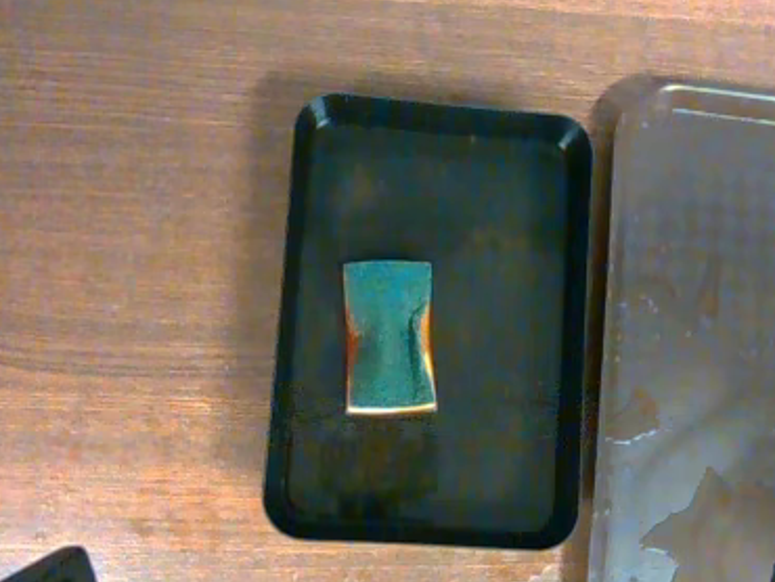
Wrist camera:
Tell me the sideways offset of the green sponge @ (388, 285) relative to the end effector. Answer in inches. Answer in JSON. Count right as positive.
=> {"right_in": -1.3}
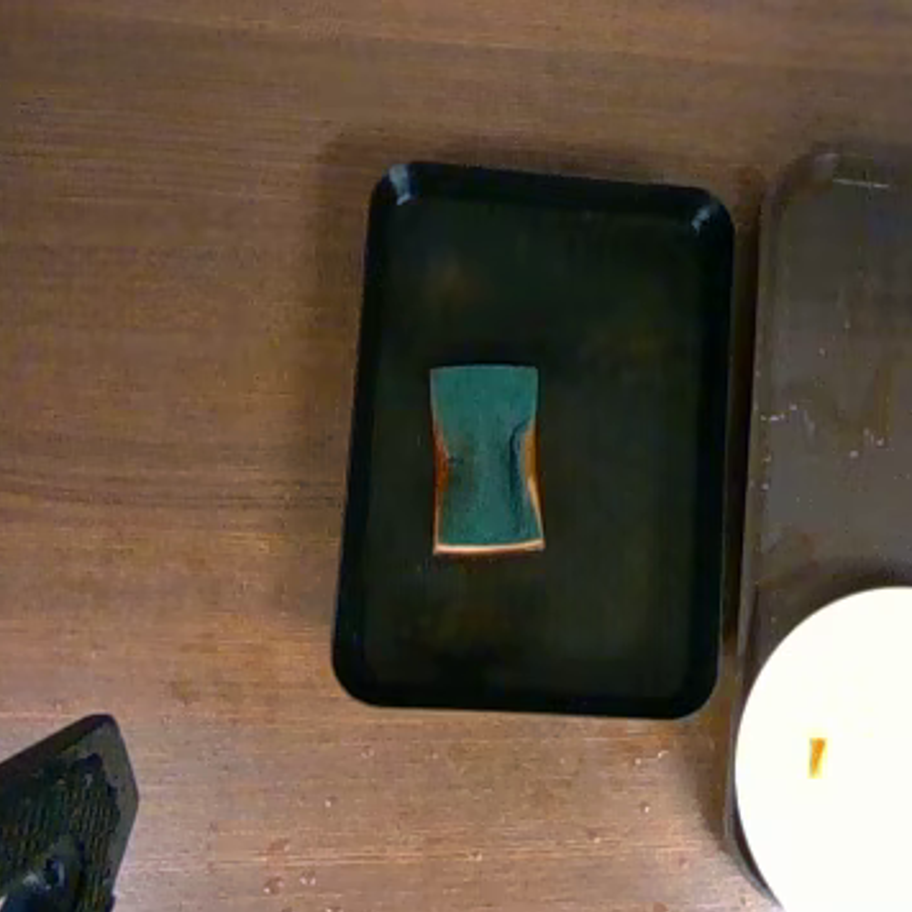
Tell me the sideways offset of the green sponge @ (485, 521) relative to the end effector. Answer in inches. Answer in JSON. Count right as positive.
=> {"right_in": -1.3}
